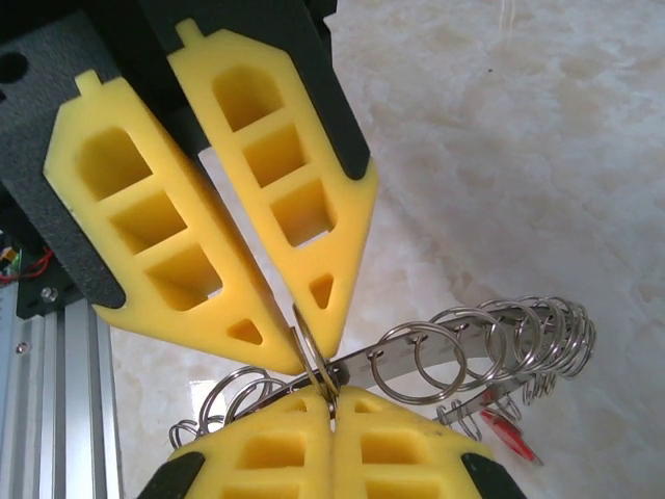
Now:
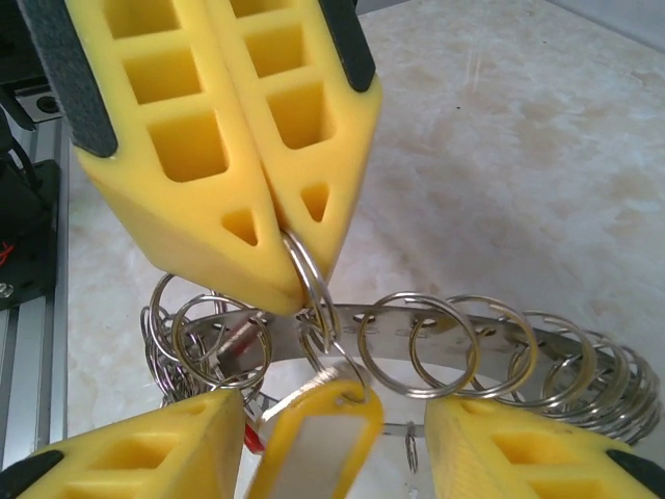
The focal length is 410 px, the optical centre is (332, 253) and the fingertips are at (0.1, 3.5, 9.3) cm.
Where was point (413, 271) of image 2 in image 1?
[444, 260]
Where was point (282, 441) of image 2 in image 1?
out of view
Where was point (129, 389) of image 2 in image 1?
[170, 388]
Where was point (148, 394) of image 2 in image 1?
[189, 393]
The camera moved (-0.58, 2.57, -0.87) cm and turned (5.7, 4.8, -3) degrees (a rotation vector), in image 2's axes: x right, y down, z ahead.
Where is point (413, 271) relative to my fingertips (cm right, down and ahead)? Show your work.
In image 1: (444, 260)
Lens distortion: small
With the camera's turn undone = (444, 260) rotated by (-5.7, -4.8, 3) degrees = (407, 305)
Disparity in y = 305 - 271 = 34 px
Pixels from centre = 305 - 253 = 52 px
Depth = (focal length * move down - pixels from centre * move ahead) / disparity = (410 * 2.57 - 52 * (-0.87)) / 34 = (1053.7 - (-45.24)) / 34 = 1098.94 / 34 = 32.3 cm
Right of the camera = (x - centre x) * depth / focal length = (413 - 332) * 32.3 / 410 = 6.4 cm
Down from the camera = (y - centre y) * depth / focal length = (271 - 253) * 32.3 / 410 = 1.4 cm
From the fingertips = (right, down, depth) - fingertips = (6.4, 1.4, 32.3) - (0.1, 3.5, 9.3) = (6.3, -2.1, 23.0) cm
If I closed now, would that point be between the fingertips? no
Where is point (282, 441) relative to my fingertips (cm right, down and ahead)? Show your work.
In image 1: out of view, so can't triangulate
Estimated depth: about 8.0 cm
Right of the camera = (x - centre x) * depth / focal length = (282 - 332) * 8.0 / 410 = -1.0 cm
Down from the camera = (y - centre y) * depth / focal length = (441 - 253) * 8.0 / 410 = 3.7 cm
From the fingertips = (right, down, depth) - fingertips = (-1.0, 3.7, 8.0) - (0.1, 3.5, 9.3) = (-1.1, 0.2, -1.3) cm
If I closed now, would that point be between the fingertips? yes
